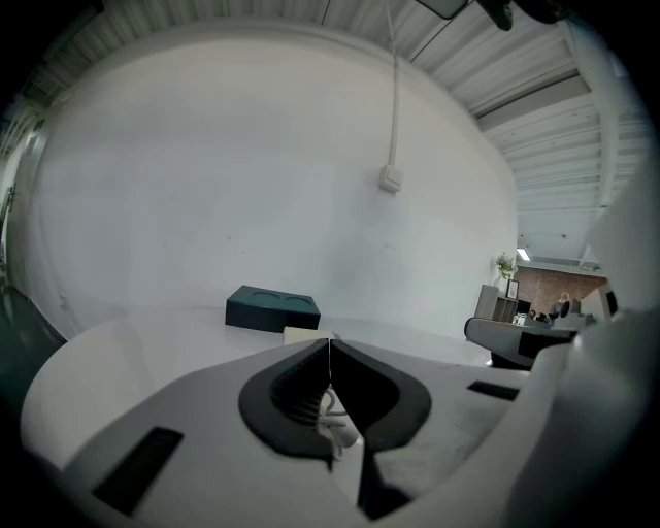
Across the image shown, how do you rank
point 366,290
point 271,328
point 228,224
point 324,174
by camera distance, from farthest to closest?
point 366,290
point 324,174
point 228,224
point 271,328

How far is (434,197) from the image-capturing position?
2.146 ft

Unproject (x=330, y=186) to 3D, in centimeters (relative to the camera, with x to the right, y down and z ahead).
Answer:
(0.2, -27.5, 51.4)

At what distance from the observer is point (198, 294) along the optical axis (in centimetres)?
43.1

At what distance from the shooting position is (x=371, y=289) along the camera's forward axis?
604 mm

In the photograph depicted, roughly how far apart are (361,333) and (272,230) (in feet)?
1.47

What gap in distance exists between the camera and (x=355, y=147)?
521mm

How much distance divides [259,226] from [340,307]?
408mm

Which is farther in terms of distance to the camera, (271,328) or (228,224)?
(228,224)

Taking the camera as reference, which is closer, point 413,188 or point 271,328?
point 271,328

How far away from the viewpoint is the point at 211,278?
440 mm

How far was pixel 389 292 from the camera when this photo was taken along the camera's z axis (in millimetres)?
630

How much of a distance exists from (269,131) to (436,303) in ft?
3.57

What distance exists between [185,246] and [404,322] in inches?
37.11

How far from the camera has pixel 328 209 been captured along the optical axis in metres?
0.52

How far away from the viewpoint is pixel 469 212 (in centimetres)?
75.6

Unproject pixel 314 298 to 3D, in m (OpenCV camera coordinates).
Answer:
(-0.056, 0.123, 0.544)

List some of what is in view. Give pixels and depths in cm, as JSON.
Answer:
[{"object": "dryer", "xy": [303, 335], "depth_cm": 28.1}]
